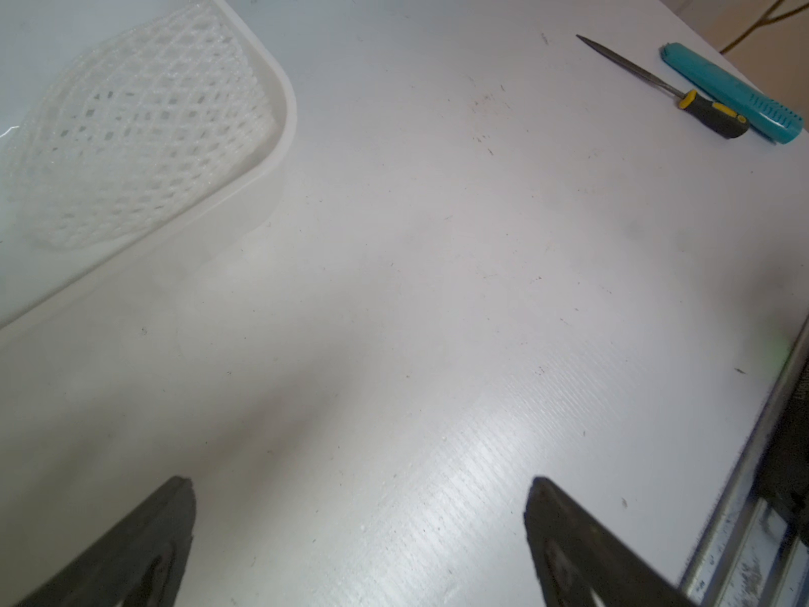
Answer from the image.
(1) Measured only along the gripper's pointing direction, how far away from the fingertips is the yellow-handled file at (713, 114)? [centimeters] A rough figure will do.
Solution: 29
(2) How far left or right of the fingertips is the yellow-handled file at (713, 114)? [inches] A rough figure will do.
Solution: right: 13
